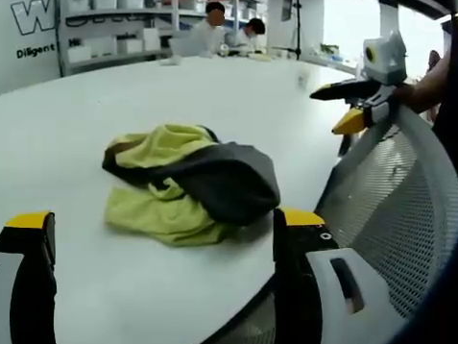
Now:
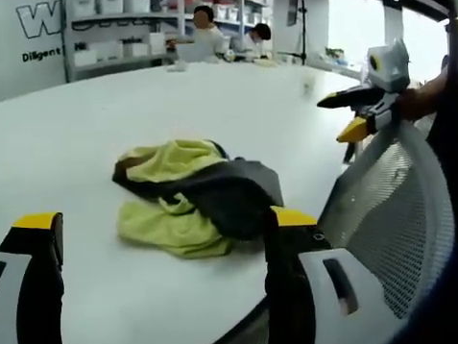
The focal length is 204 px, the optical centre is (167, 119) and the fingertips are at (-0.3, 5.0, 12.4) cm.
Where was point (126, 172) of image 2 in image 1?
[115, 158]
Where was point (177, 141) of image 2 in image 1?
[166, 126]
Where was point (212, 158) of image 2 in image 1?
[203, 142]
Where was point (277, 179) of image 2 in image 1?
[270, 163]
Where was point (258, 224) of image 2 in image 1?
[254, 210]
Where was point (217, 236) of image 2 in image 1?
[209, 222]
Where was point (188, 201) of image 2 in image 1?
[178, 186]
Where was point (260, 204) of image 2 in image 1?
[253, 188]
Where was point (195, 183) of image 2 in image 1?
[185, 167]
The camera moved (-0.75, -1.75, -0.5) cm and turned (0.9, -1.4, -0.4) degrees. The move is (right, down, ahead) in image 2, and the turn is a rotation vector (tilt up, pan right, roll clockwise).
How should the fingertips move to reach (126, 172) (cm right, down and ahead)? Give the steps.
Match in image 1: (115, 158)
Lens distortion: too large to triangulate
Depth: about 29.8 cm
Right of the camera: about -6.2 cm
Down from the camera: about 8.1 cm
Offset = (right, down, depth) - fingertips = (-6.2, 8.1, 29.8) - (-0.3, 5.0, 12.4) = (-5.9, 3.1, 17.4) cm
If I closed now, would that point be between the fingertips? no
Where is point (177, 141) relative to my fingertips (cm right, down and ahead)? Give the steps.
Match in image 1: (166, 126)
Lens distortion: small
With the camera's turn undone = (166, 126) rotated by (-0.9, 1.4, 0.4) degrees = (171, 129)
Shift in y = 129 - 141 = -12 px
Pixels from centre = 129 - 119 = 10 px
Depth = (focal length * move down - pixels from centre * move ahead) / shift = (204 * (-1.75) - 10 * (-0.5)) / (-12) = (-357 - (-5)) / (-12) = -352 / (-12) = 29.3 cm
Right of the camera = (x - centre x) * depth / focal length = (177 - 167) * 29.3 / 204 = 1.4 cm
Down from the camera = (y - centre y) * depth / focal length = (141 - 119) * 29.3 / 204 = 3.2 cm
Offset = (right, down, depth) - fingertips = (1.4, 3.2, 29.3) - (-0.3, 5.0, 12.4) = (1.7, -1.8, 16.9) cm
If I closed now, would that point be between the fingertips? no
